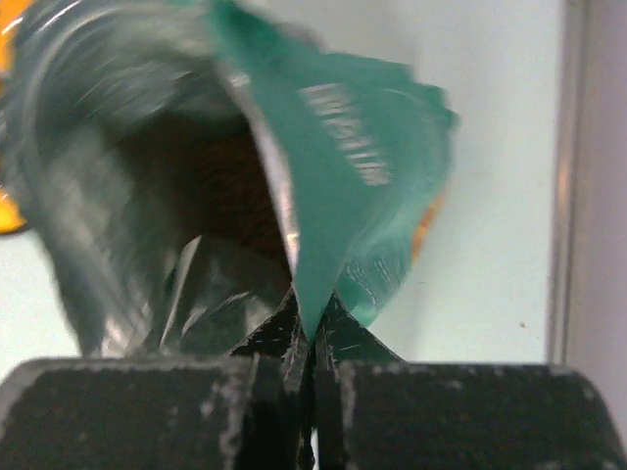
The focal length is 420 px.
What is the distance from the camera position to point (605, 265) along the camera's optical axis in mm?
527

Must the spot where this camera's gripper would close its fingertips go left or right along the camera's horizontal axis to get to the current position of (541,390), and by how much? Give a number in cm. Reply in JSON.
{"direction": "right", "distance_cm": 1.8}

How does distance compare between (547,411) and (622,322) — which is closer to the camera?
(547,411)

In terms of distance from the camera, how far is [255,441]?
34 millimetres

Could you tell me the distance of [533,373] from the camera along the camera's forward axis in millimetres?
34

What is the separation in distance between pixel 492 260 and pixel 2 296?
57.3 cm

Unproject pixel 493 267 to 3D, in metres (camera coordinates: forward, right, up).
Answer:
(0.522, 0.224, -0.041)

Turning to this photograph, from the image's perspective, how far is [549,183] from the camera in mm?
530

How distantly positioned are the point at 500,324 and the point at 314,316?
1.608ft

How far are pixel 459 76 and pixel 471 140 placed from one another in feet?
0.261

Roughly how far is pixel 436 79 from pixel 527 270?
0.865 ft

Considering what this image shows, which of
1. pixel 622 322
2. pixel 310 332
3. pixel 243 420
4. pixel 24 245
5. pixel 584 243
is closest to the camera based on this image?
pixel 243 420

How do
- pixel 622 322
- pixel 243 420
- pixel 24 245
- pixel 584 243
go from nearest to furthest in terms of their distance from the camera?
pixel 243 420
pixel 24 245
pixel 622 322
pixel 584 243

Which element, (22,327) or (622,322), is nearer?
(22,327)

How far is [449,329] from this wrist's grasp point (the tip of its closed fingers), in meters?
0.416

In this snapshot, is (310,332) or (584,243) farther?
(584,243)

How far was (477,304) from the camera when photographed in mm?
521

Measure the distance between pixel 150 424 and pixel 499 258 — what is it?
54.9cm

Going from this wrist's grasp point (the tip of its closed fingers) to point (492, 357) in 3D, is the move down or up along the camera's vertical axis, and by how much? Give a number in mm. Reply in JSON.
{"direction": "down", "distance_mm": 136}

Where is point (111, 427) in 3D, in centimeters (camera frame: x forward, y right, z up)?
(3.1, -1.5, -1.4)

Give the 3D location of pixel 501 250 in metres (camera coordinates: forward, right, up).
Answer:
(0.523, 0.234, -0.019)

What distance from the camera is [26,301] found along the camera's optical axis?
468mm

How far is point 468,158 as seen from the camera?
1.702ft

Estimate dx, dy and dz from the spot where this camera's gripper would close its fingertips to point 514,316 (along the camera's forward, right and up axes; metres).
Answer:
(0.376, 0.253, -0.085)

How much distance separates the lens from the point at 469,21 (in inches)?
20.37

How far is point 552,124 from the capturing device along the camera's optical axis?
0.531 metres

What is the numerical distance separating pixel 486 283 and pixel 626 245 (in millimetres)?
169
